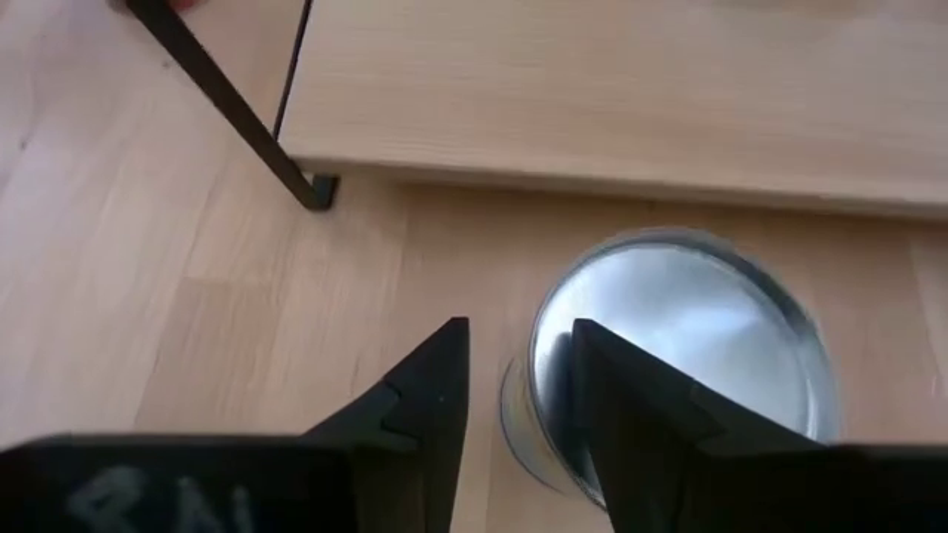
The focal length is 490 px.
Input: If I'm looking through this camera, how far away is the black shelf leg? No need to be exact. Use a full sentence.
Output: The depth at the black shelf leg is 21 centimetres.
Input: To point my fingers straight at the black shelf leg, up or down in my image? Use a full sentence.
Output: The gripper, to aim squarely at the black shelf leg, must move in the image up.
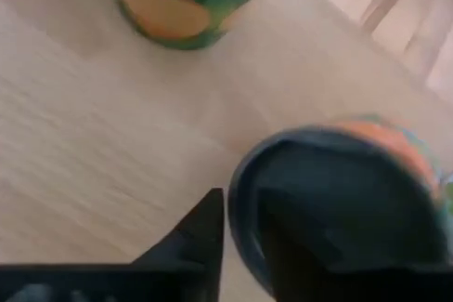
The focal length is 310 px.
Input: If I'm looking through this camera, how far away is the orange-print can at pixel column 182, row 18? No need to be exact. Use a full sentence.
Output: The depth at the orange-print can at pixel column 182, row 18 is 11 centimetres.
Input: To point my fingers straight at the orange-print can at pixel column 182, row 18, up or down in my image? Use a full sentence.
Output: The gripper, to aim squarely at the orange-print can at pixel column 182, row 18, must move in the image up.
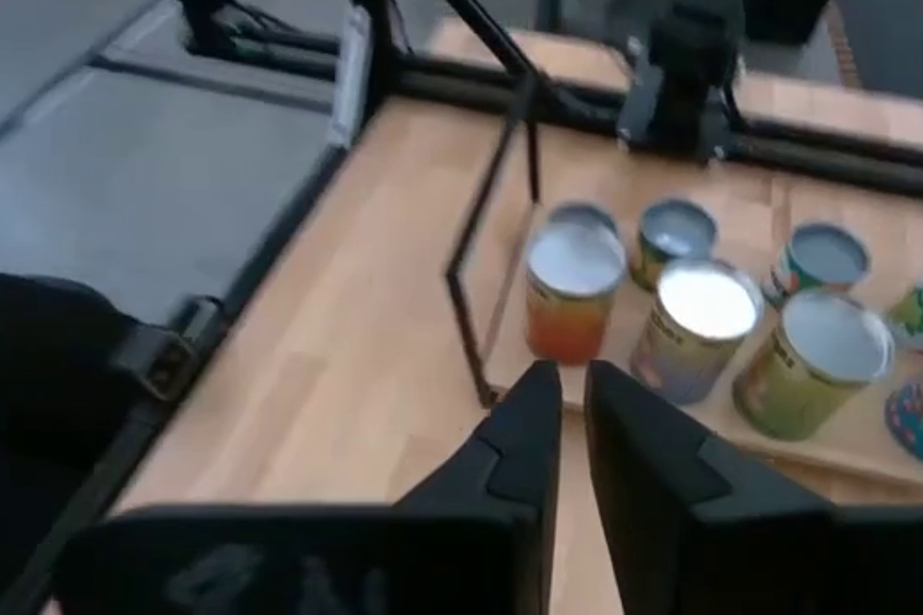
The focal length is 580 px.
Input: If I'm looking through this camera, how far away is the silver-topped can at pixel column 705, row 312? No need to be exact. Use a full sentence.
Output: The depth at the silver-topped can at pixel column 705, row 312 is 37 centimetres.
